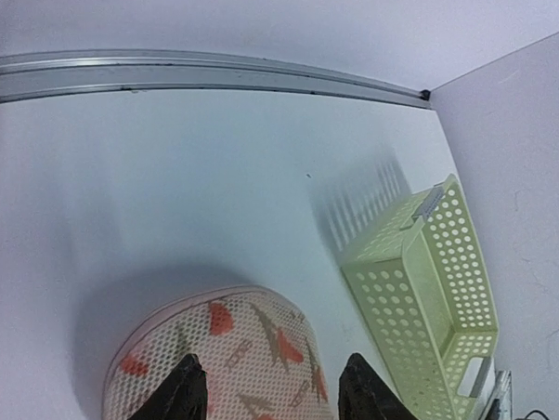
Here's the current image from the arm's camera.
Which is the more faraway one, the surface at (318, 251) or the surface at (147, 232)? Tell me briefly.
Probably the surface at (318, 251).
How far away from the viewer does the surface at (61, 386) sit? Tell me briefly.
Maybe 15.1 cm.
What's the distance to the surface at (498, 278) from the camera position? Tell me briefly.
About 61.6 cm from the camera.
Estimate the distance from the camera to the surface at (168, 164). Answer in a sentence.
I'd say 23.6 cm.
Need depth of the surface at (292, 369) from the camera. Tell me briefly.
Around 18.2 cm.
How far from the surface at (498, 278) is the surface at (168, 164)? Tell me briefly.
Roughly 74.0 cm.
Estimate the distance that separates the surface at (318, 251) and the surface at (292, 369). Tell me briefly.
About 14.5 cm, straight-line.
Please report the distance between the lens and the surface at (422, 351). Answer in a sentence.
The camera is 28.4 cm from the surface at (422, 351).
